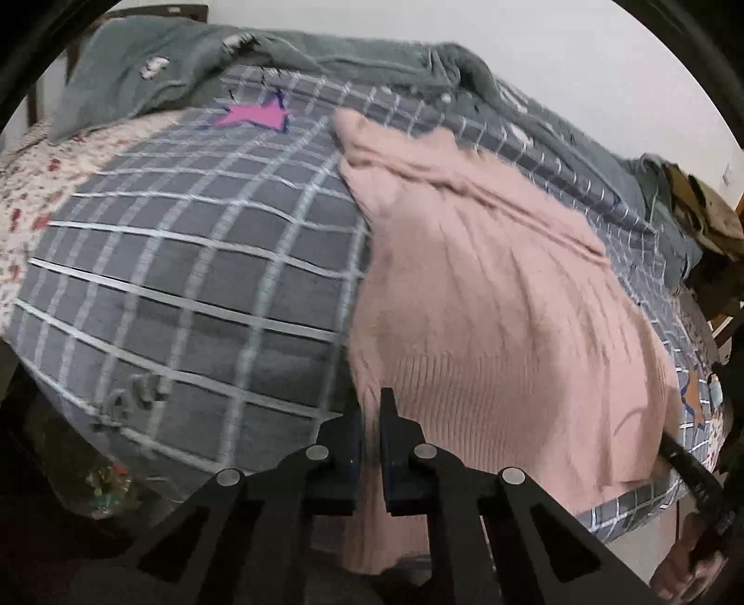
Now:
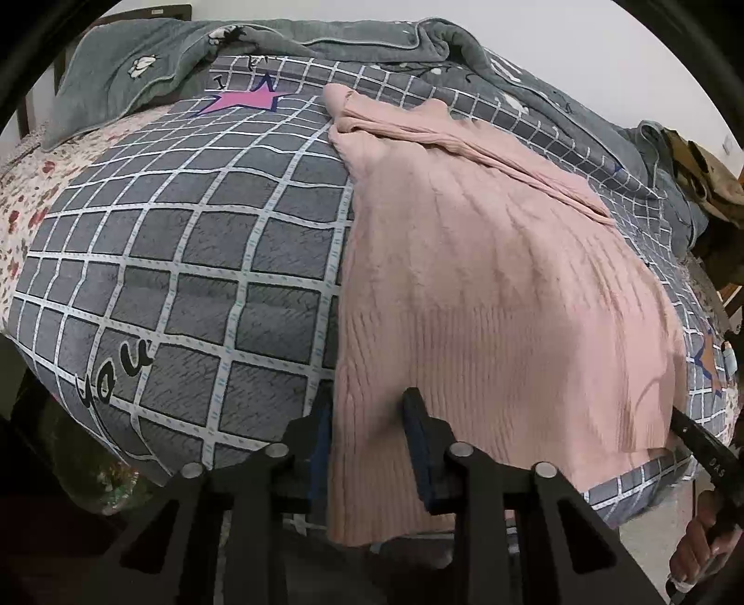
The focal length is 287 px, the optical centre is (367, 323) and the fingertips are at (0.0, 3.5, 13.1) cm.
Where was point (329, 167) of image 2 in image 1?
[341, 207]
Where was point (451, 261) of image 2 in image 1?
[452, 314]
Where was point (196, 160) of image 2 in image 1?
[209, 187]
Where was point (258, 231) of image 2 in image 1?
[271, 277]
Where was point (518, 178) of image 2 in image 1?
[519, 220]
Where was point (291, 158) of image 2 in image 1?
[304, 194]
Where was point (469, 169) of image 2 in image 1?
[474, 210]
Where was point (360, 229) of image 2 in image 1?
[368, 279]
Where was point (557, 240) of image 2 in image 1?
[552, 288]
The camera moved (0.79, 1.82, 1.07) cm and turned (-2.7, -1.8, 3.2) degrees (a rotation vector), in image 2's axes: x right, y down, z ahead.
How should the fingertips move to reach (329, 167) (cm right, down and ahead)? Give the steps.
Same point in image 1: (341, 207)
Lens distortion: too large to triangulate
Depth ≈ 17.5 cm
Right of the camera ≈ -2.6 cm
Down from the camera ≈ -10.7 cm
From the fingertips = (right, down, depth) - fingertips = (-2.6, -10.7, 17.5) - (0.0, 3.5, 13.1) = (-2.6, -14.2, 4.4) cm
Would the fingertips close on that exact spot? no
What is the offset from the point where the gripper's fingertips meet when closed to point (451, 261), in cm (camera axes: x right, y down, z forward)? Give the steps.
Same point in image 1: (452, 314)
Lens distortion: too large to triangulate
Depth ≈ 13.7 cm
Right of the camera ≈ 4.2 cm
Down from the camera ≈ -3.1 cm
From the fingertips = (right, down, depth) - fingertips = (4.2, -3.1, 13.7) - (0.0, 3.5, 13.1) = (4.2, -6.6, 0.6) cm
Would the fingertips close on that exact spot? no
